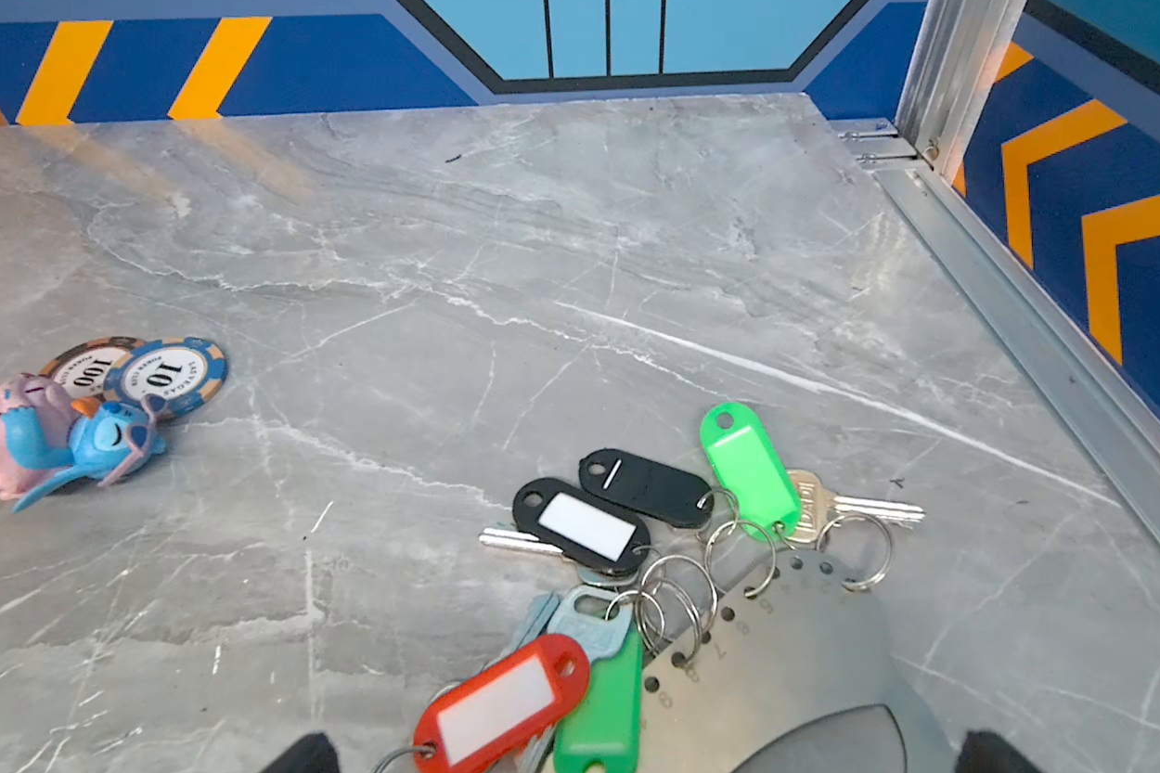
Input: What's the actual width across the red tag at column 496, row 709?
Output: 2.2 cm.
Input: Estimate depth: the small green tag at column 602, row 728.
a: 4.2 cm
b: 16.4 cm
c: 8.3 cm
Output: b: 16.4 cm
